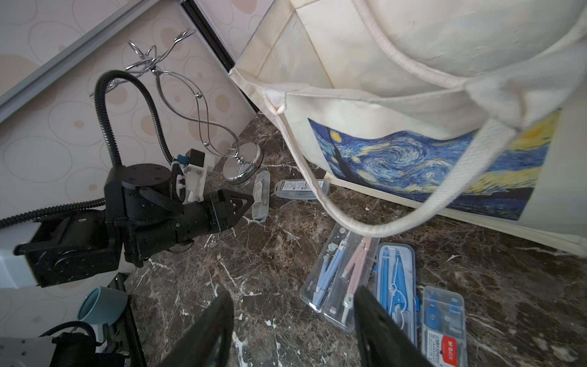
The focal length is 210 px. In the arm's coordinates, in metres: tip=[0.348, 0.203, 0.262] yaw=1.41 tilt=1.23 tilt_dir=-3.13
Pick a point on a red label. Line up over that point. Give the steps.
Red label: at (449, 343)
Spot straight below the gripper: (380, 350)
Error right in the image ~ 0.077 m
Error up in the image ~ 0.002 m
Image right, in the arm's axes = (cos(yaw), sin(yaw)) = (cos(1.41), sin(1.41)) = (0.160, 0.987)
Image up, in the arm's axes = (-sin(yaw), cos(yaw)) = (-0.987, 0.160)
Move = error right * image right + error up * image up = 0.077 * (0.160, 0.987) + 0.002 * (-0.987, 0.160) = (0.010, 0.076) m
New position = tip + move = (0.348, 0.203) + (0.010, 0.076) = (0.358, 0.279) m
Distance to move = sqrt(0.010**2 + 0.076**2) = 0.077 m
Lined up before the move (within 0.02 m)? 0.077 >= 0.02, so no
